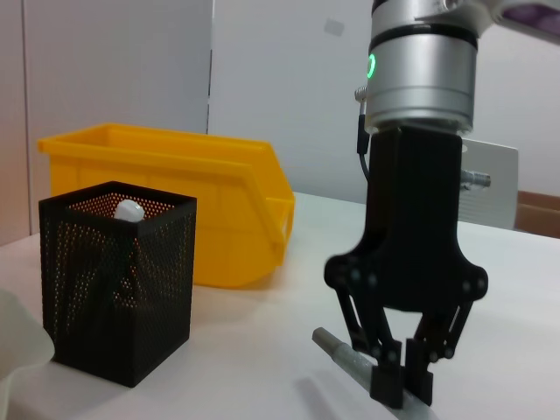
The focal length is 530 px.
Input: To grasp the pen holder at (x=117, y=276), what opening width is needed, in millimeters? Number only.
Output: 98
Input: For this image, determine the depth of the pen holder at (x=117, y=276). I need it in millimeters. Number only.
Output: 322
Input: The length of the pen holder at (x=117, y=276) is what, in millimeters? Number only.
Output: 141
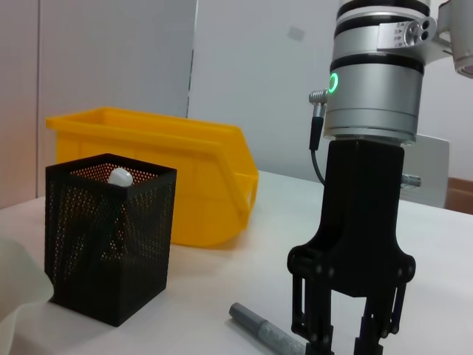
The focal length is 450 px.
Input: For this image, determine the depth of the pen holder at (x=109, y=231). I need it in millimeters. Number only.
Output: 323
